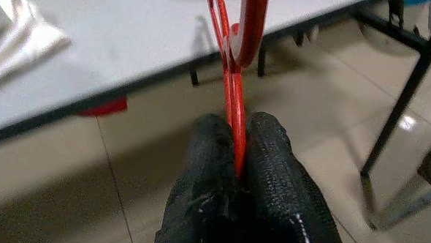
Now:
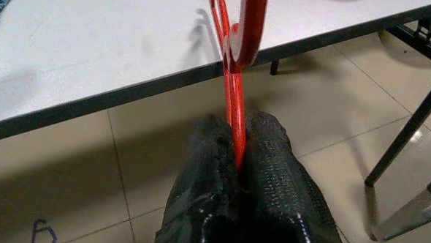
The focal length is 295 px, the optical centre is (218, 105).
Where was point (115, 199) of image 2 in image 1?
[114, 215]
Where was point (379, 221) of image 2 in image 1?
[377, 210]
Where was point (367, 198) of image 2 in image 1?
[363, 189]
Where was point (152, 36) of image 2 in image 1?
[118, 45]
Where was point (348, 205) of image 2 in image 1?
[346, 197]
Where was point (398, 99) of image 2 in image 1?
[385, 89]
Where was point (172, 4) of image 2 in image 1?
[138, 13]
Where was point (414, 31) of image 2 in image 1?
[387, 21]
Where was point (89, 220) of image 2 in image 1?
[89, 239]
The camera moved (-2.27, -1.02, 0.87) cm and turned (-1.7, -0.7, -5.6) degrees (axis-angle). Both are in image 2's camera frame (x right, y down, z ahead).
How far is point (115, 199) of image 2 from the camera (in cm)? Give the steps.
In image 1: (114, 215)
Lens distortion: small
Without the rotation = (114, 215) rotated by (1.7, 0.7, 5.6) degrees = (109, 194)
Parallax in x = 109 − 115 = -6 px, too small to triangulate
Depth by eye ≈ 89.5 cm
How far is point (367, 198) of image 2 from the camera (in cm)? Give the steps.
In image 1: (363, 189)
Lens distortion: small
Without the rotation = (363, 189) rotated by (1.7, 0.7, 5.6) degrees = (358, 194)
Parallax in x = 358 − 367 = -9 px, too small to triangulate
Depth by eye ≈ 91.4 cm
